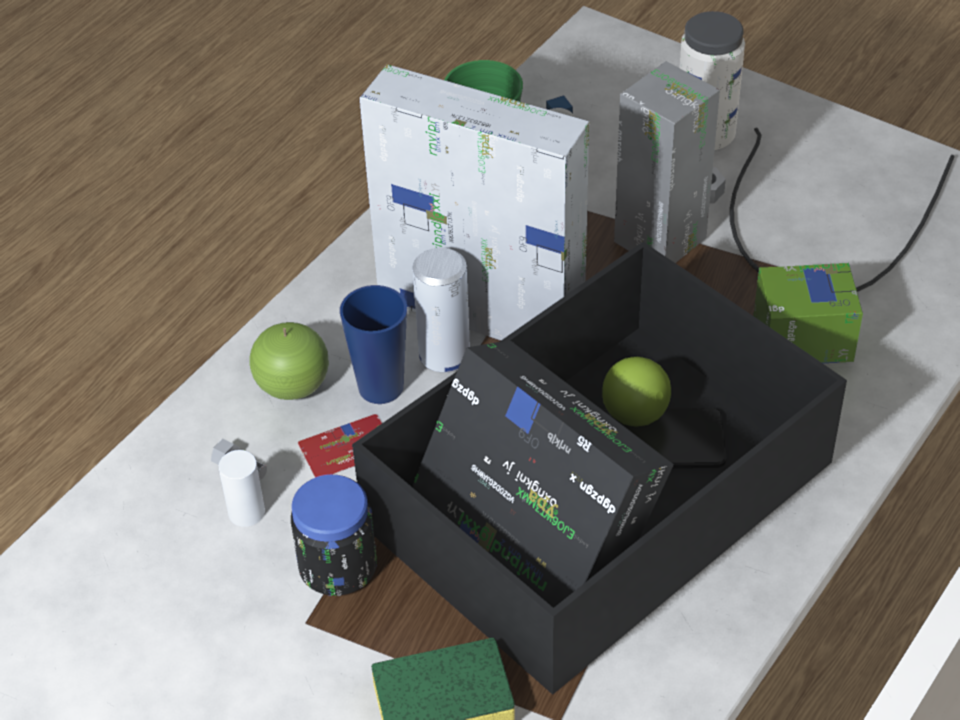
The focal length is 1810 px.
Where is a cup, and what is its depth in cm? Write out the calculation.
Pixel: (376, 340)
Edge pixels: (373, 285), (373, 402)
Apparent size = 402 - 285 = 117 px
Actual size: about 12.1 cm
Distance = focal length * actual size / apparent size = 1810 * 12.1 / 117 = 187.2 cm
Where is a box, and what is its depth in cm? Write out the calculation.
Pixel: (537, 471)
Edge pixels: (443, 407), (628, 547)
Apparent size = sqrt((628 - 443)^2 + (547 - 407)^2) = 232 px
Actual size: about 21.5 cm
Distance = focal length * actual size / apparent size = 1810 * 21.5 / 232 = 167.7 cm
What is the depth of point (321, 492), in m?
1.625
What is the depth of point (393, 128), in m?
1.731
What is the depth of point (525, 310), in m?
1.830
